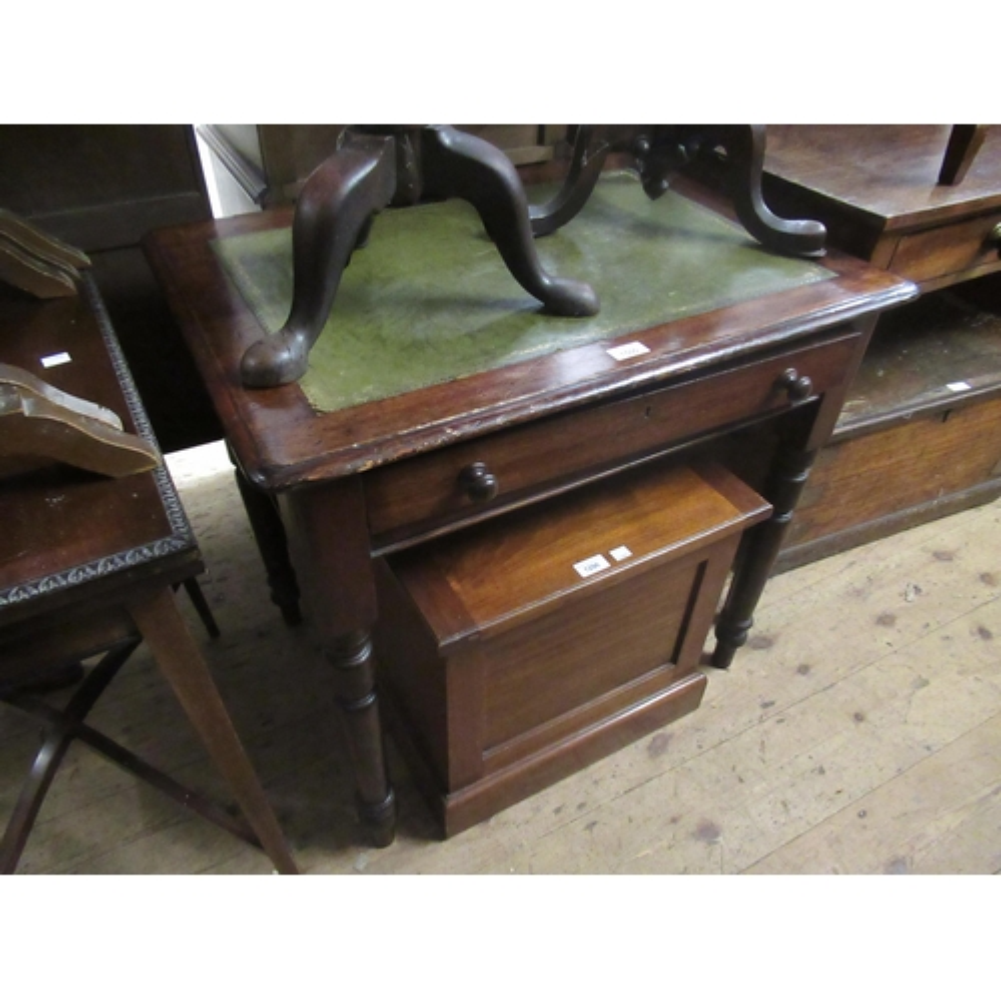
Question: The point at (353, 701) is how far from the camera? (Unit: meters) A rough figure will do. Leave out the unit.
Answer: 1.5

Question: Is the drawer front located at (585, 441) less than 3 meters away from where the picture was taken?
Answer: yes

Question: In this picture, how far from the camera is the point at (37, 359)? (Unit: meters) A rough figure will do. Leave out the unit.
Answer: 1.4

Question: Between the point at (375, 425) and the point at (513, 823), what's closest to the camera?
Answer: point at (375, 425)

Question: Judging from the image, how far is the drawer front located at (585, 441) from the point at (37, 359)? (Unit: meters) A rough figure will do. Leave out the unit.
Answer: 0.7

